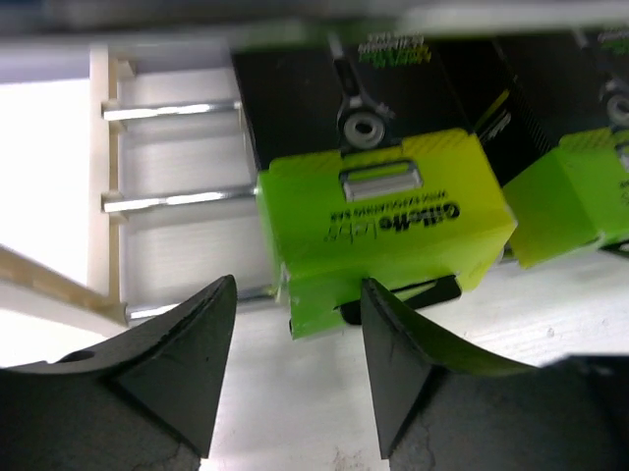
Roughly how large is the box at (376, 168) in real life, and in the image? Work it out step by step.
Actual span ≈ 11.7 cm
Opposite edges: (350, 45), (403, 295)
Span in pixels = √((403 - 350)² + (295 - 45)²) = 256 px
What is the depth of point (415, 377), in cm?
7.6
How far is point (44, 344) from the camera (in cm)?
20.0
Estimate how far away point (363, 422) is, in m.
0.202
